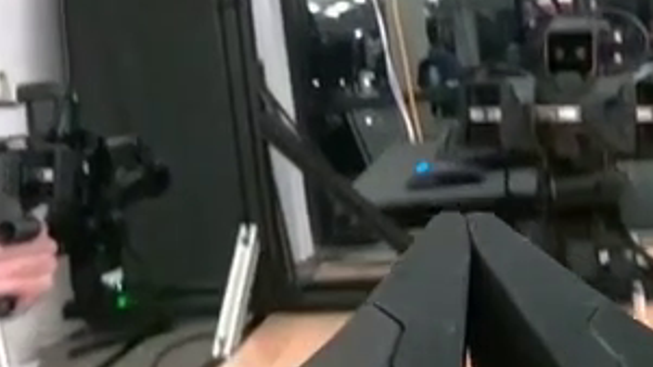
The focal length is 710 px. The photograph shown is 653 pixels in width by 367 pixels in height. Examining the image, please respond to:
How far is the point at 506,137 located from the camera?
604 mm

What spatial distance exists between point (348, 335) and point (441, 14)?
11.807ft

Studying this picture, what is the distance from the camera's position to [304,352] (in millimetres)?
734

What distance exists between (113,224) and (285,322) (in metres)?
0.27

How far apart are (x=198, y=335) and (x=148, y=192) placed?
0.34 metres

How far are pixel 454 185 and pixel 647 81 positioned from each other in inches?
22.07

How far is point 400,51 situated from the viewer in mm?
3609

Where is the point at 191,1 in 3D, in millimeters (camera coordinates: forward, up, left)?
(3514, 908, 660)

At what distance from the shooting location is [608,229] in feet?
2.43

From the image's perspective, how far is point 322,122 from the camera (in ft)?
12.49

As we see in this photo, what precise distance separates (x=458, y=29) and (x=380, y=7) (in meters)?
0.43

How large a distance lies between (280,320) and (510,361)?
77.1 cm

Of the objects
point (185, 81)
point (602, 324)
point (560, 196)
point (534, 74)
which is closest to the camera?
point (602, 324)

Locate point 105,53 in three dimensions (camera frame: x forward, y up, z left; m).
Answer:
(3.237, 0.590, 0.984)

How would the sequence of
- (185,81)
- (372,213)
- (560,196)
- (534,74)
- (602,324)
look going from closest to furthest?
(602,324), (534,74), (560,196), (372,213), (185,81)

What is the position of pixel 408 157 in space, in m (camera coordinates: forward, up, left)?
(1.365, 0.052, -0.163)

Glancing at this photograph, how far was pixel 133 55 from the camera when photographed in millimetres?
3320

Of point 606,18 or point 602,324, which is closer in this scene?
point 602,324

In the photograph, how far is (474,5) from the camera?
3.46m

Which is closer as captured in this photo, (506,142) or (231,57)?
(506,142)

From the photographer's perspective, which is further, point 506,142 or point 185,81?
point 185,81

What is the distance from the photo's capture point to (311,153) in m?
0.80

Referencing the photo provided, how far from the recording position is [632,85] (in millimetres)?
530
